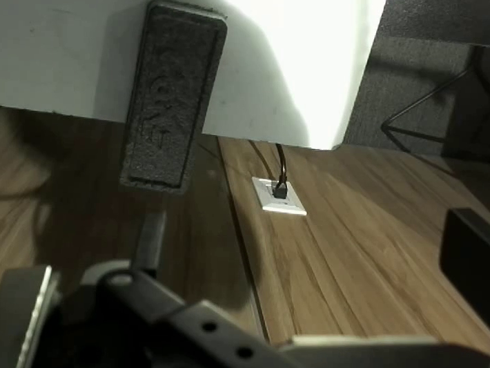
Input: open gripper how much for the bar at x=174, y=96? Reply in plain English.
Output: To grasp the bar at x=174, y=96, the gripper must open about 5.1 centimetres.
Input: Where in the image do you see the white outlet plate, and how far from the camera (in centimeters)?
Output: x=286, y=206, 99.3 centimetres
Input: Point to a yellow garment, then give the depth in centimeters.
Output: There isn't a yellow garment in this view.
